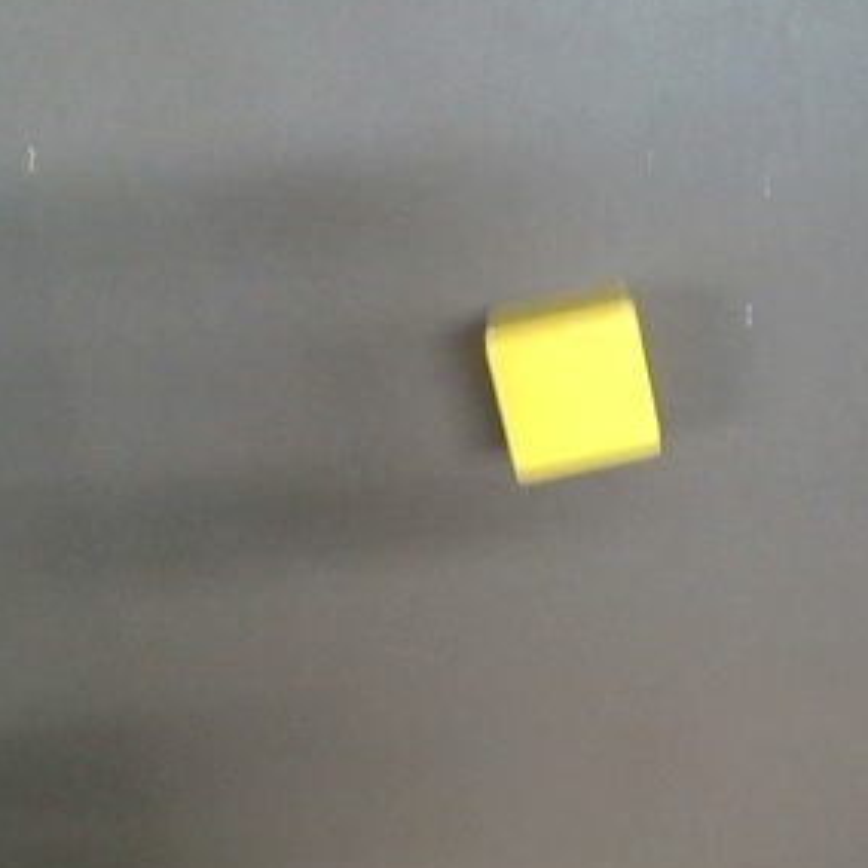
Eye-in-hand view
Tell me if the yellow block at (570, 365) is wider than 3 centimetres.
Yep
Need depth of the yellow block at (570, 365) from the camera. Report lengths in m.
0.388 metres
